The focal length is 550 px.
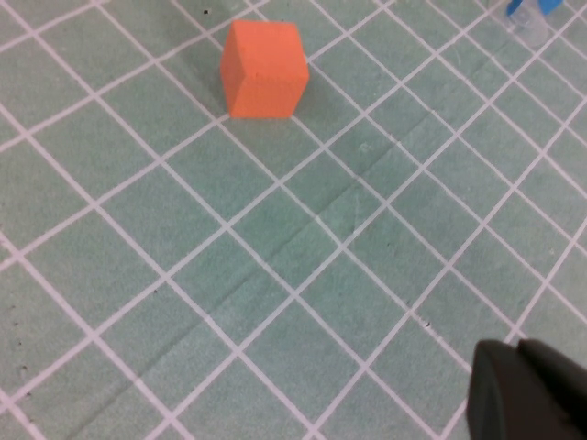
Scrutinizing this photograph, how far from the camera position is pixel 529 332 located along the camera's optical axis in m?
0.311

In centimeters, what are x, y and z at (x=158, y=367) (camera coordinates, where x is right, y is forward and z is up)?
(-5.6, 24.2, -6.1)

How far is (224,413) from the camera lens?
242 millimetres

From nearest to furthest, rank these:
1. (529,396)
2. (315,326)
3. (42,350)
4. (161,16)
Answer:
(529,396), (42,350), (315,326), (161,16)

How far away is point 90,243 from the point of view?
257 millimetres

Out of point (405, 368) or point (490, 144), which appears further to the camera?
point (490, 144)

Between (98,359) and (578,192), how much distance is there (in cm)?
31.7

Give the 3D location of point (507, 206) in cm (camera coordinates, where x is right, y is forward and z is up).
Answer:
(13.8, 34.8, 1.3)

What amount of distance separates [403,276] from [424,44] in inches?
7.09

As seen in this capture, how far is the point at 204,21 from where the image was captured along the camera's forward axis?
33.4 centimetres

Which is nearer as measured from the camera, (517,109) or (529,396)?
(529,396)

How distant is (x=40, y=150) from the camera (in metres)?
0.269

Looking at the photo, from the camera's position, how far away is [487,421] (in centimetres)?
9.8

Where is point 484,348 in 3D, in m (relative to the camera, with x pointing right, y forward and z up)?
(0.039, 0.109, -0.024)

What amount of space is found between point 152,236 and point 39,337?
0.066 m

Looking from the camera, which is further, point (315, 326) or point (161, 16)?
point (161, 16)

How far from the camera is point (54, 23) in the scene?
0.301 meters

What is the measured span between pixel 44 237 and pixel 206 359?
0.092 m

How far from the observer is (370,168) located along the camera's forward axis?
0.326 metres

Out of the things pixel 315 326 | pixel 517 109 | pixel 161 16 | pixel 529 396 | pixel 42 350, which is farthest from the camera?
pixel 517 109

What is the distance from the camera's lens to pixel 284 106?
311mm

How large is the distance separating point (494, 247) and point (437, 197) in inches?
1.75
